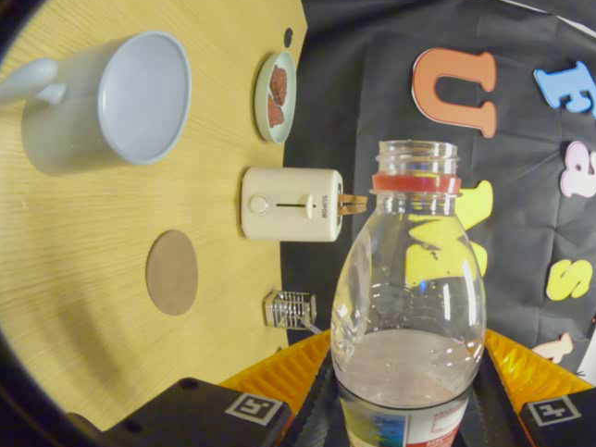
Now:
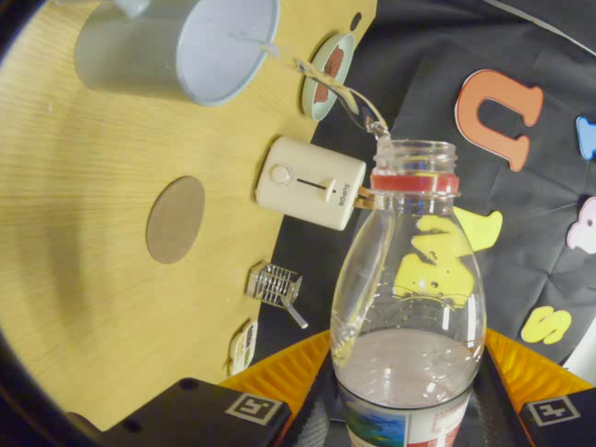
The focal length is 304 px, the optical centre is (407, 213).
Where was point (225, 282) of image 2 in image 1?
[243, 319]
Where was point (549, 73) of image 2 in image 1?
[493, 37]
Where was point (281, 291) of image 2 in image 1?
[300, 314]
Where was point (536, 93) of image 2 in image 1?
[486, 58]
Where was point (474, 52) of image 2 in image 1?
[414, 35]
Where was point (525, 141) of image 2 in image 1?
[490, 106]
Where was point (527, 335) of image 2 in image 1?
[552, 293]
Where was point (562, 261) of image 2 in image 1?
[563, 212]
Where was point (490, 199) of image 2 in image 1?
[473, 171]
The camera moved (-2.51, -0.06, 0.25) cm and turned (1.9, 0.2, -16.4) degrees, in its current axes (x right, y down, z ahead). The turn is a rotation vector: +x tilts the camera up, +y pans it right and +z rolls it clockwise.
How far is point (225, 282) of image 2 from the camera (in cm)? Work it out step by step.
Same point in image 1: (243, 319)
Lens distortion: too large to triangulate
Depth by eye ~ 41.4 cm
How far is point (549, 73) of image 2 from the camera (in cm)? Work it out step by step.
Same point in image 1: (493, 37)
Lens distortion: too large to triangulate
Depth by eye ~ 88.4 cm
